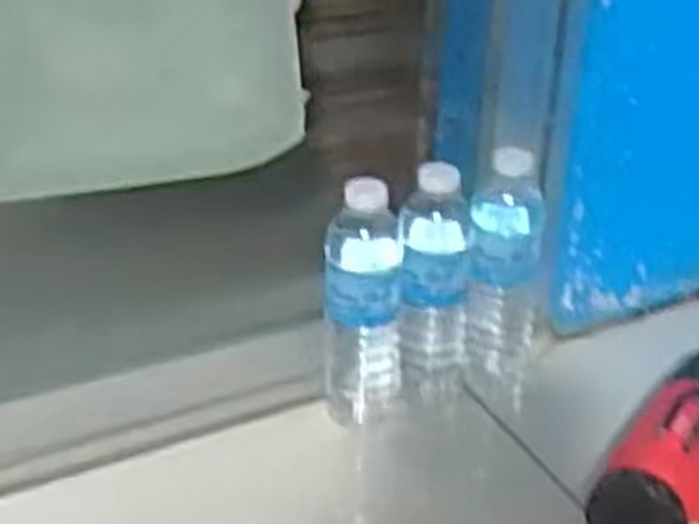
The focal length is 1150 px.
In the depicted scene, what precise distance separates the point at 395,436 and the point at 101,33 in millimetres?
394

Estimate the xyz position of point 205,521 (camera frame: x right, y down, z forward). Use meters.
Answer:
(-0.104, 0.190, 0.865)

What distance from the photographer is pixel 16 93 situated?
75.1cm

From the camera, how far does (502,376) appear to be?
96.3cm

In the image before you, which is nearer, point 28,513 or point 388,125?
point 28,513

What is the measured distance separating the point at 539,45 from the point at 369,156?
0.34m

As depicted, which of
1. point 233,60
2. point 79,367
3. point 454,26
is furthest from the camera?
point 454,26

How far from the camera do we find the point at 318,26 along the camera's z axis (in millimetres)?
1140

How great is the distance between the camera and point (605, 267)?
1037mm

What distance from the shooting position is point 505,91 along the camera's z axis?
922 mm

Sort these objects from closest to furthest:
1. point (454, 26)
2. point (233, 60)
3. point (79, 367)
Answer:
point (233, 60) → point (79, 367) → point (454, 26)

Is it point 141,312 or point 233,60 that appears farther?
point 141,312

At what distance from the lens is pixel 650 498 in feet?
2.56

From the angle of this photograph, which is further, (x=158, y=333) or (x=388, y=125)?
(x=388, y=125)

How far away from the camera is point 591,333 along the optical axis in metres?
1.06

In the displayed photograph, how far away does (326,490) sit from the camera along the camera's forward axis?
0.91m

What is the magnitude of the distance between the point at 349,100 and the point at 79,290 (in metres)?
0.39

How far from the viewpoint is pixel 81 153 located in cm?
78.7

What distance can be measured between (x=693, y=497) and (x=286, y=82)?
41.2 centimetres

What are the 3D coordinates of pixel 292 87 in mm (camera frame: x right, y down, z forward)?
(-39, -124, 830)

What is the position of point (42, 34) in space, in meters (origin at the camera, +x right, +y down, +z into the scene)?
(-0.187, -0.140, 0.743)

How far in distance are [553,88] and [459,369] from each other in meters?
0.24
